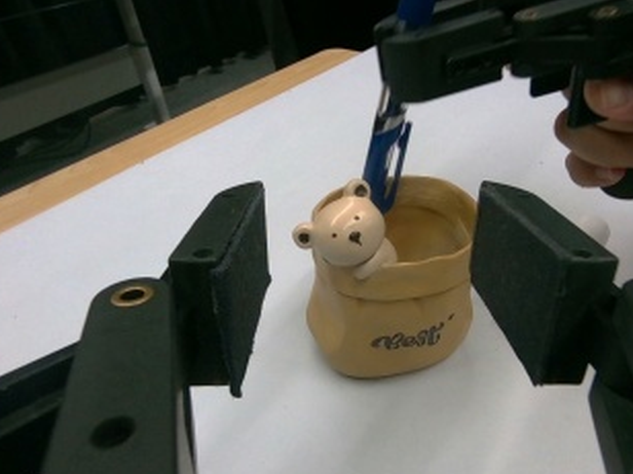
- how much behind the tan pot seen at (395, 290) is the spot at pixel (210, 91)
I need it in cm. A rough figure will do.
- around 208 centimetres
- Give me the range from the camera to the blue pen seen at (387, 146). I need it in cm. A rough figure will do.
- around 18 centimetres
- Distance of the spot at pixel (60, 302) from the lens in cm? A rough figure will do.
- around 29 centimetres
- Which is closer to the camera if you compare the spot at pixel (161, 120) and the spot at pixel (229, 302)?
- the spot at pixel (229, 302)
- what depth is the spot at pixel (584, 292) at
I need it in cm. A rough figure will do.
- around 8 centimetres
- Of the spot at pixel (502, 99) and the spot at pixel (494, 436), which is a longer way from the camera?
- the spot at pixel (502, 99)
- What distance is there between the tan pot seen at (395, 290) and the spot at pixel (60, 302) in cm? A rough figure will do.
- around 23 centimetres
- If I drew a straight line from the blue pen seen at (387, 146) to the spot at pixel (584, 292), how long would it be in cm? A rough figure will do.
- around 12 centimetres
